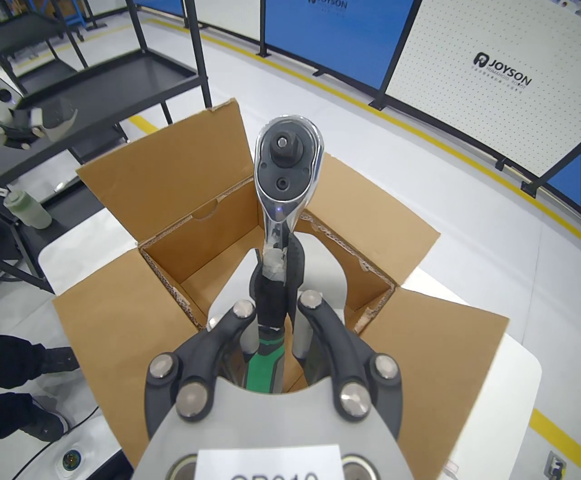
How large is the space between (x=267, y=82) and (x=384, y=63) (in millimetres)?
1081

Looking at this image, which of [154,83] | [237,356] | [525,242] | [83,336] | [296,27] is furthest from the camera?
[296,27]

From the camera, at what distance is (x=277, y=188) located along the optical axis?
10.6 cm

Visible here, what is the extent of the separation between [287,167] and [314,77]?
8.744 feet

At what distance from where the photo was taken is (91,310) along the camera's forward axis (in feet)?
0.83

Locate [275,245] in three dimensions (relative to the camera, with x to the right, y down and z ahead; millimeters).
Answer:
(-6, 7, 116)

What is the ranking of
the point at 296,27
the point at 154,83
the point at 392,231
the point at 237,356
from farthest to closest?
the point at 296,27, the point at 154,83, the point at 392,231, the point at 237,356

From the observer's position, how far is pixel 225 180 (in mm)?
371

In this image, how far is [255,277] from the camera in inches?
4.07

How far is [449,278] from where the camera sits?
1206 mm

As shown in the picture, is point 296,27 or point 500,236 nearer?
point 500,236

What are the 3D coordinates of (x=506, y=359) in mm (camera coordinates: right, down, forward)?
(436, 255, 399)

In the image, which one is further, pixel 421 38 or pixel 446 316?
pixel 421 38

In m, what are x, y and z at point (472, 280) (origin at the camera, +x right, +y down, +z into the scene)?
(1.062, 0.284, 1.214)

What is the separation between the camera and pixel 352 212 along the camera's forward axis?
36.2 cm

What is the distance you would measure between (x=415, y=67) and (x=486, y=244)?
1538 millimetres

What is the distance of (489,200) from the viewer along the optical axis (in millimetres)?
1567

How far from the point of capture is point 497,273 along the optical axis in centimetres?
124.9

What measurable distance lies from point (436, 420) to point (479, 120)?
2365 mm

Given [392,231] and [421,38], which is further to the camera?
[421,38]

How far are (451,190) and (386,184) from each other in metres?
0.52

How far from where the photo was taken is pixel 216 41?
8.535 feet

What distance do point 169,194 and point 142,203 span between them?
36mm
